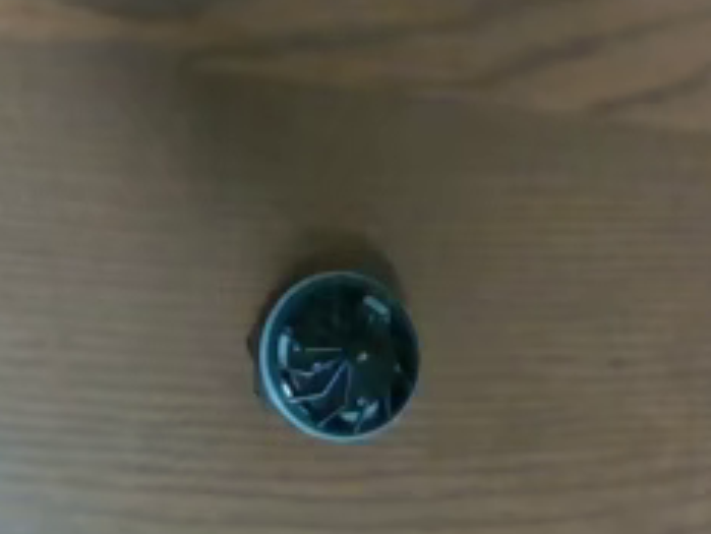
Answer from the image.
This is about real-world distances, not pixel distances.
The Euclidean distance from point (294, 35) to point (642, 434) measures 7.2 inches.
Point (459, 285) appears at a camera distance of 14.1 inches.
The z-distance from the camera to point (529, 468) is 14.2 inches.
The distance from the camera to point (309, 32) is 13.6 inches.
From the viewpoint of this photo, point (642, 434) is 14.9 inches away.
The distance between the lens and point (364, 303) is 12.6 inches.
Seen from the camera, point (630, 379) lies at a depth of 14.9 inches.
